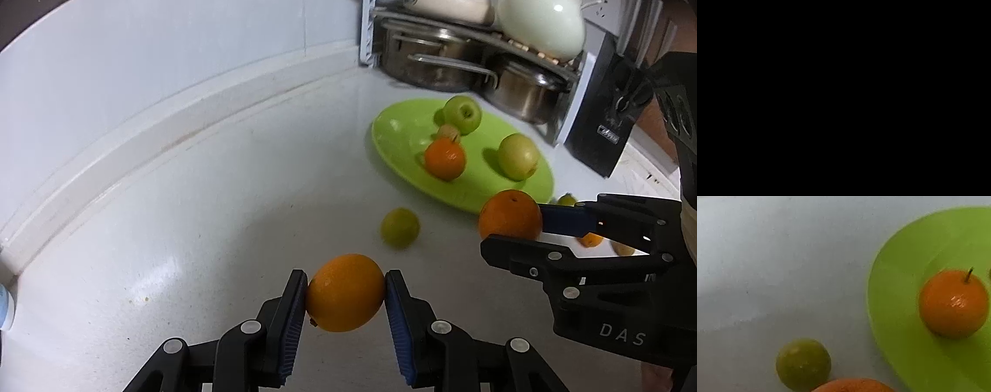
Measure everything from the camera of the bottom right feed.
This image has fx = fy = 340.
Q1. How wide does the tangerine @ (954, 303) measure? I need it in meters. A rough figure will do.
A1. 0.04 meters.

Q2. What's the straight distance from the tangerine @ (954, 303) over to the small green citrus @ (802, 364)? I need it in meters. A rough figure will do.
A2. 0.09 meters.

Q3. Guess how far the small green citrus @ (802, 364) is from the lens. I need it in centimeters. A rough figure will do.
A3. 17 centimeters.

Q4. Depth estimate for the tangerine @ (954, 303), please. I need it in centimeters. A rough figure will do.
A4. 17 centimeters.

